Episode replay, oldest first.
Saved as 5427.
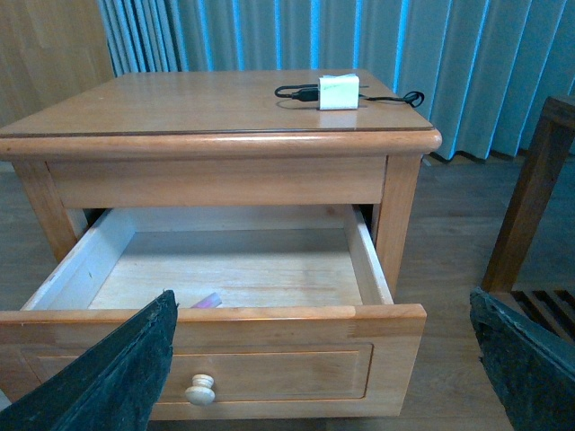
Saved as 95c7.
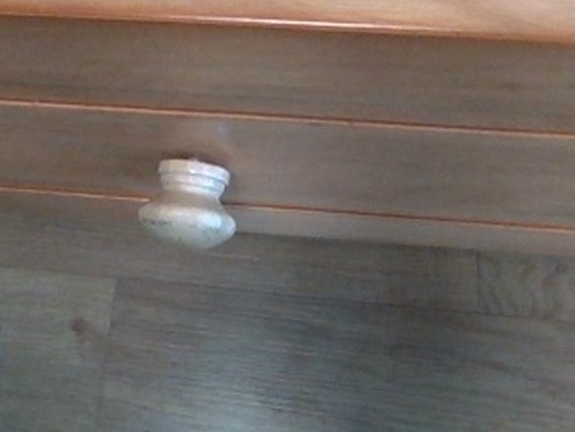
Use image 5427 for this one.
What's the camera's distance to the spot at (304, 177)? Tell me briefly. In camera coordinates, the spot at (304, 177) has a depth of 397 millimeters.
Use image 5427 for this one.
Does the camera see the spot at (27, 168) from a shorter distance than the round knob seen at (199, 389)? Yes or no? no
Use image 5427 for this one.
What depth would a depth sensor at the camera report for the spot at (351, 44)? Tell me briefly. From the lens, the spot at (351, 44) is about 1341 millimeters away.
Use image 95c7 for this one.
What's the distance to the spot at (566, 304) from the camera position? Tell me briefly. The spot at (566, 304) has a depth from the camera of 524 millimeters.
